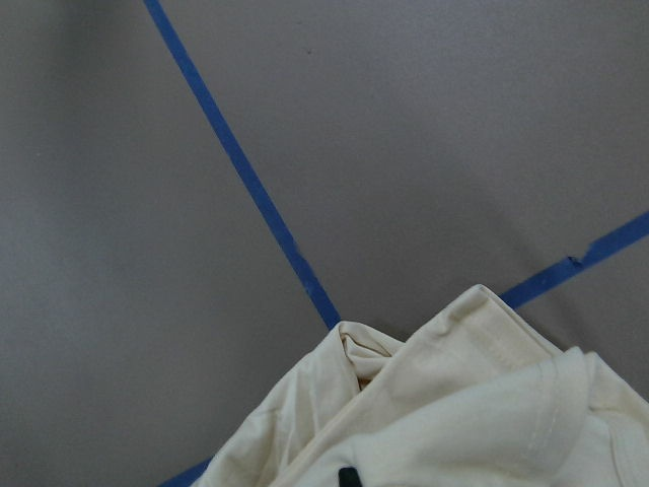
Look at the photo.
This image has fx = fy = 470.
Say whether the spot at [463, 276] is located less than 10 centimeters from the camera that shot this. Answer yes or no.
No.
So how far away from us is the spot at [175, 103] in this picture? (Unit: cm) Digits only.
31.9
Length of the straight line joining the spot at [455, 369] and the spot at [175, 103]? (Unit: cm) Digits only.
24.5
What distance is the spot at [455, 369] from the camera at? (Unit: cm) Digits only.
24.2
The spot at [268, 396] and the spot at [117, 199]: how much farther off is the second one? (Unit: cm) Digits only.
5.4
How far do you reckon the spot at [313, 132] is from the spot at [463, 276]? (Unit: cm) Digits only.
12.3
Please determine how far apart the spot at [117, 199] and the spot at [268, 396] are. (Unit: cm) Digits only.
17.3
